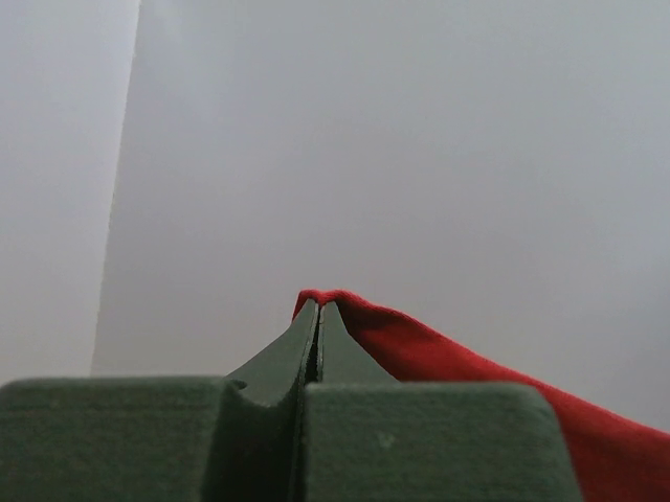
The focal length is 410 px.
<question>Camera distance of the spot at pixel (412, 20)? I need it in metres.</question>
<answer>0.702 m.</answer>
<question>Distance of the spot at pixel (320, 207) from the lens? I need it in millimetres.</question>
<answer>Maybe 722 mm.</answer>
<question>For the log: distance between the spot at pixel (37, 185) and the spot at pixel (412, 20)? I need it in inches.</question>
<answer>About 24.6 in, straight-line.</answer>
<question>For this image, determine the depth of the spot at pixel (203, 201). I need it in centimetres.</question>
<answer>I'd say 69.7 cm.</answer>
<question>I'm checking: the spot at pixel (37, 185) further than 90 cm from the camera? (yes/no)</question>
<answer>no</answer>
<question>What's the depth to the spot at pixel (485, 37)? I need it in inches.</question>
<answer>28.2 in or so.</answer>
